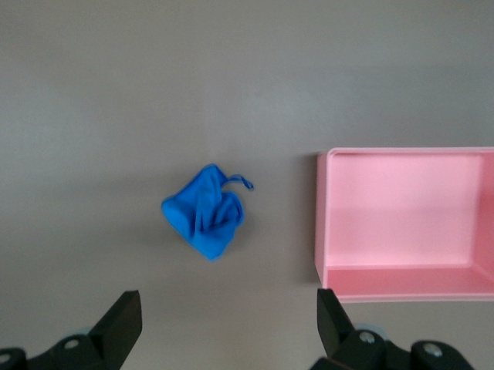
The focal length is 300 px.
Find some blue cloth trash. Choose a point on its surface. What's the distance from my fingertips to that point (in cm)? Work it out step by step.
Where the fingertips would meet: at (229, 294), depth ≈ 16.4 cm
Blue cloth trash: at (204, 213), depth ≈ 50.0 cm
Ahead = object depth - fingertip depth = 50.0 - 16.4 = 33.6 cm
Right of the fingertips ≈ -6.2 cm
Down from the fingertips ≈ -1.3 cm
Distance = √(ahead² + right² + down²) = √(33.6² + (-6.2)² + (-1.3)²) = 34.2 cm
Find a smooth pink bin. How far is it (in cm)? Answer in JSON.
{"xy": [405, 215], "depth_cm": 55.4}
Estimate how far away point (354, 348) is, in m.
0.099
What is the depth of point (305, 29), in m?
0.504
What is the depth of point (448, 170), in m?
0.542
